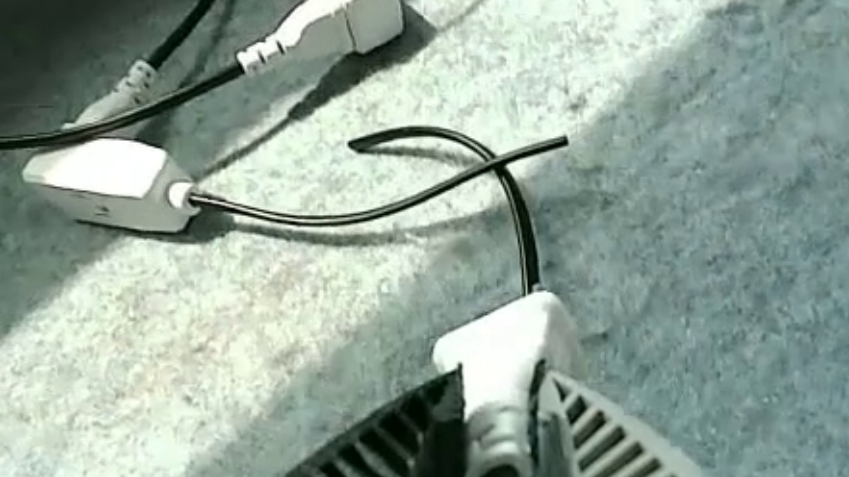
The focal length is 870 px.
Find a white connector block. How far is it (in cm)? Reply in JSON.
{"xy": [112, 183], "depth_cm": 27.9}
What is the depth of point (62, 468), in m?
0.269
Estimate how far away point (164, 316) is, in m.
0.285
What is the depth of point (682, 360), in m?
0.246
